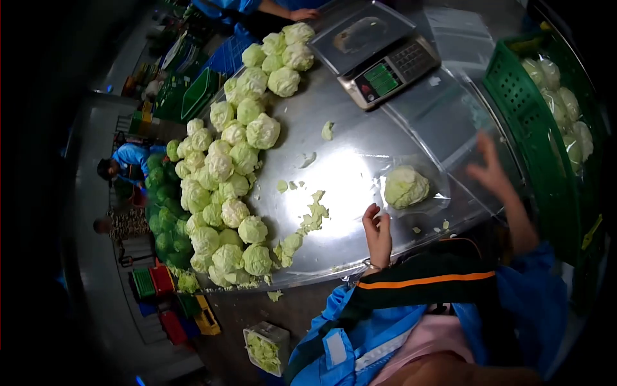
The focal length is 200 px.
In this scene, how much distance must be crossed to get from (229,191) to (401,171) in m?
0.660

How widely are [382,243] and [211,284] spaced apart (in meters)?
1.259

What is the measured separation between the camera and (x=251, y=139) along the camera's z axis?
71.5 centimetres

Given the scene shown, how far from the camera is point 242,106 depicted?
0.743 meters

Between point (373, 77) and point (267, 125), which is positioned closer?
point (373, 77)

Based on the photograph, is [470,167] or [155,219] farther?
[155,219]

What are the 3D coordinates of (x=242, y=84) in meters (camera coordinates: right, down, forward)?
(-0.281, -0.395, 0.655)

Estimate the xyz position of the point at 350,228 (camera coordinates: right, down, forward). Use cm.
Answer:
(11.4, 13.6, 62.8)

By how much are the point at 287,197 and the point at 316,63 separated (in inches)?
22.74

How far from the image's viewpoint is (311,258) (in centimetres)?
69.2

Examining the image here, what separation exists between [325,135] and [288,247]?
16.96 inches

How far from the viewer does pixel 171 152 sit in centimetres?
117.2

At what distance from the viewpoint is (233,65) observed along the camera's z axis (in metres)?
2.354

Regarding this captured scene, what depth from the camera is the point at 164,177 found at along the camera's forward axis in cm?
119.1

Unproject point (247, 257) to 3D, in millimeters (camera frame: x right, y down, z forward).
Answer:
(-257, 267, 690)

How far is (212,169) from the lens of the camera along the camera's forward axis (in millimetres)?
690

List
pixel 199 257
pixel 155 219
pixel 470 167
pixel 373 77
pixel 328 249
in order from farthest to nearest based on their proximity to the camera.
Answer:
pixel 155 219
pixel 199 257
pixel 328 249
pixel 373 77
pixel 470 167

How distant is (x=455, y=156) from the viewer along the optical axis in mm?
468

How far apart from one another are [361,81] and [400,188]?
35.2 cm

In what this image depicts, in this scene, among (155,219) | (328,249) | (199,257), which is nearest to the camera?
(328,249)

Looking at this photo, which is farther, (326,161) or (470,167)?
(326,161)

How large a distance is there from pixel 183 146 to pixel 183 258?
0.797 m

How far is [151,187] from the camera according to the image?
1.157 metres
